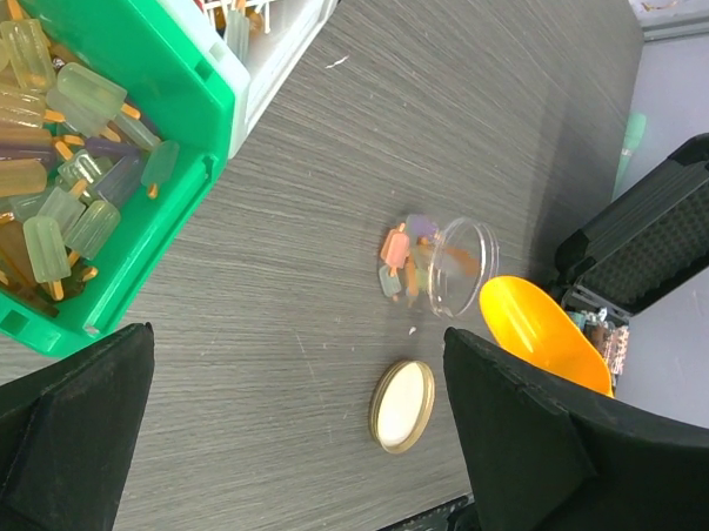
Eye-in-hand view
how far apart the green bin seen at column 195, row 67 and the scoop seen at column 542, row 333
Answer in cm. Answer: 33.3 centimeters.
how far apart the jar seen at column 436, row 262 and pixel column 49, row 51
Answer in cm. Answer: 31.7 centimeters.
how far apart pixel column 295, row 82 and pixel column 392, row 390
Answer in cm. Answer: 26.9 centimeters.
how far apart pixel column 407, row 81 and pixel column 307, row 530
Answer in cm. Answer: 36.8 centimeters.
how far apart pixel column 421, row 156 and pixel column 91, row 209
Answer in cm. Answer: 29.5 centimeters.
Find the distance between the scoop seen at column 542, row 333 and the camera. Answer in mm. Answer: 414 millimeters.
